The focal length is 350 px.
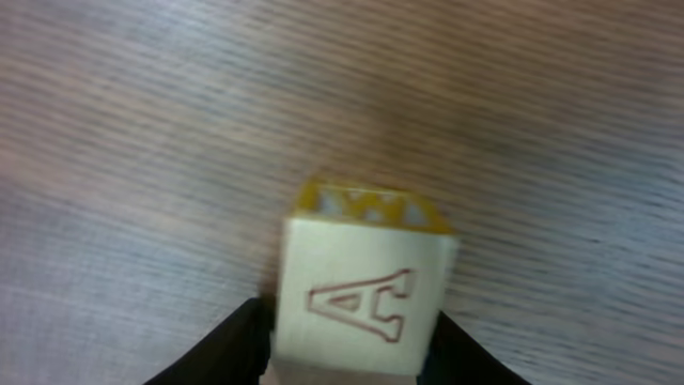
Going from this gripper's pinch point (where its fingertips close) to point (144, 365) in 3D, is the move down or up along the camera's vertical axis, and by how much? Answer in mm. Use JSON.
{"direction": "down", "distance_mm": 19}

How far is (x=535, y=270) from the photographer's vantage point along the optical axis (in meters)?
0.09

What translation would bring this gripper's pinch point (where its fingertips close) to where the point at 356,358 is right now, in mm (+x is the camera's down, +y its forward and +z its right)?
(1, -22, 4)

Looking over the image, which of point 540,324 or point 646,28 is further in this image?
point 540,324

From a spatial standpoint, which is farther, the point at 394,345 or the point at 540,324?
the point at 540,324

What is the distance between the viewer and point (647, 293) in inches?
3.73

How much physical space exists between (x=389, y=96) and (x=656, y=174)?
0.07m

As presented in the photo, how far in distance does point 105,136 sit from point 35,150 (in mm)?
19

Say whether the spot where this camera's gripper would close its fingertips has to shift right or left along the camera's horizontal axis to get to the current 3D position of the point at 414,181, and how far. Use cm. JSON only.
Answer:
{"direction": "right", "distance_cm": 1.9}

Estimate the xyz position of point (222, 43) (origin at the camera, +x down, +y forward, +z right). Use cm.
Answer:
(-3.5, 8.1, -2.8)

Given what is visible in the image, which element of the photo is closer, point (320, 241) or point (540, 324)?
point (320, 241)

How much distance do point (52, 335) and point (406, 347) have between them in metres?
0.11

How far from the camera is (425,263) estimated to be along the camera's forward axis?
6.9 centimetres

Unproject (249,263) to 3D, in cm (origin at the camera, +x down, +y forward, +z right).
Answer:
(1.9, 9.6, -2.6)

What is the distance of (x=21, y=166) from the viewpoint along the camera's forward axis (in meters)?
0.09

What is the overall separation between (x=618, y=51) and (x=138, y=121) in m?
0.12

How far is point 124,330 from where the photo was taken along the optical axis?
10.3 cm

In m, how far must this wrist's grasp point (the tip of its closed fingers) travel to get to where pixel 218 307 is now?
0.04

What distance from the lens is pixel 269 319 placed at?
0.10 meters

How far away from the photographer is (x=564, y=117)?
83 mm

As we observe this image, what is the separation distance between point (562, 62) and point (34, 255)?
147 mm

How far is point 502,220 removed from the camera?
0.09 meters

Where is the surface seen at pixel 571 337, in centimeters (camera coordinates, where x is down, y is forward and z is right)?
(4.2, 9.9, 6.6)

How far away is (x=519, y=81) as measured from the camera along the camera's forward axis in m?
0.08
